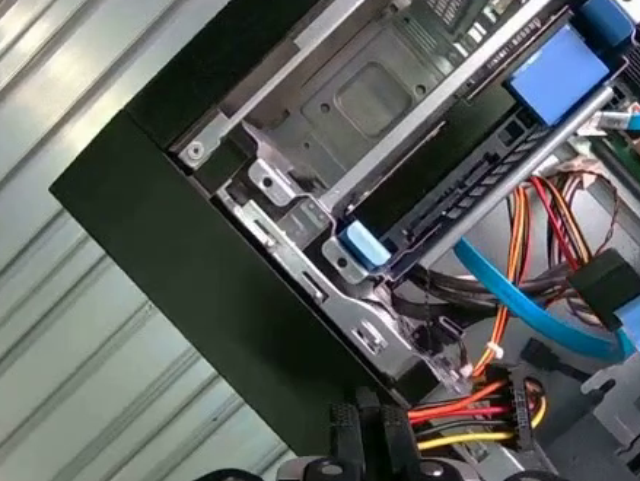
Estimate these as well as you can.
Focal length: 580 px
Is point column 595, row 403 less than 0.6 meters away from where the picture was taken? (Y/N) Y
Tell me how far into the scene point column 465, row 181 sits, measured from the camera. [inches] Around 7.5 inches.
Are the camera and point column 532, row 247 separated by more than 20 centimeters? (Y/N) Y
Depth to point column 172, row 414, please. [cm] Approximately 37.1 centimeters.
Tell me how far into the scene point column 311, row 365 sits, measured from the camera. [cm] Its depth is about 18.0 centimeters.
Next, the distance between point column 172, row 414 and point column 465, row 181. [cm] My estimate is 26.4 centimeters.
